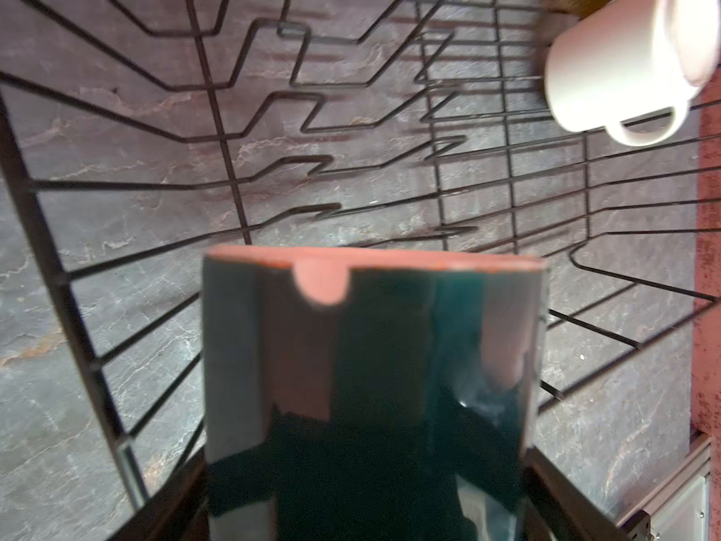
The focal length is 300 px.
| the spot at pixel [233, 478] camera depth | 6 cm |
| the spot at pixel [48, 516] distance from lens | 19 cm |
| distance from camera to the spot at pixel [336, 234] | 23 cm |
| the spot at pixel [718, 127] camera range | 45 cm |
| the spot at pixel [336, 234] to the spot at pixel [94, 217] straight line | 15 cm |
| the spot at pixel [139, 269]-the spot at pixel [508, 198] closer to camera | the spot at pixel [139, 269] |
| the spot at pixel [94, 217] distance to camera | 18 cm |
